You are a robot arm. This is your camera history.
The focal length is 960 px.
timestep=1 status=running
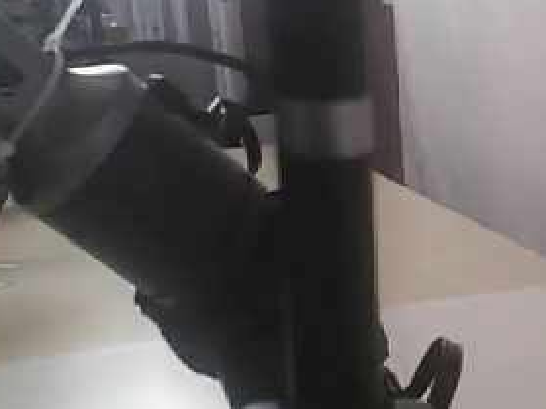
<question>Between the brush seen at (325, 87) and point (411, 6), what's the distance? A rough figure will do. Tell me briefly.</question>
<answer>About 205 centimetres.</answer>
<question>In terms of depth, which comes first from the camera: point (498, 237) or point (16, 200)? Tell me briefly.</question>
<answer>Point (16, 200).</answer>
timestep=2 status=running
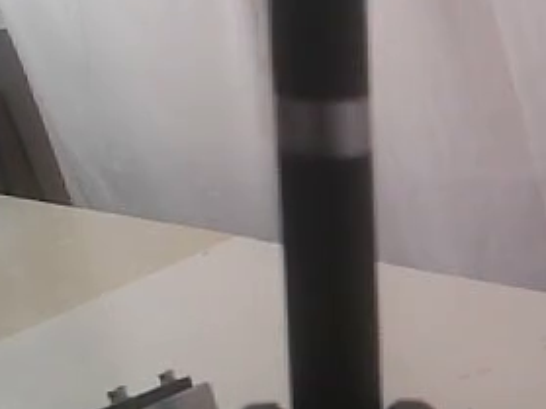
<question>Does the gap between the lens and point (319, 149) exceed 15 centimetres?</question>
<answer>no</answer>
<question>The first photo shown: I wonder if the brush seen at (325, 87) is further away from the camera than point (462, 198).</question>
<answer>no</answer>
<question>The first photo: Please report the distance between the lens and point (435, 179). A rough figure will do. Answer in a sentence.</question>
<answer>I'd estimate 199 centimetres.</answer>
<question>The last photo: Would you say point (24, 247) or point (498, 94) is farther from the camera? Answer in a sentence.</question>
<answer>My answer is point (24, 247).</answer>
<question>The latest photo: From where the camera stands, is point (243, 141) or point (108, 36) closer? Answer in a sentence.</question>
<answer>That would be point (243, 141).</answer>
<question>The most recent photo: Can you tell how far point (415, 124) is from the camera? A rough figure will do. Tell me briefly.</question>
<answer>Somewhere near 91 centimetres.</answer>
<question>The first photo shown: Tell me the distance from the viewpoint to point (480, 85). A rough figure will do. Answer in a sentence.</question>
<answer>Its depth is about 168 centimetres.</answer>
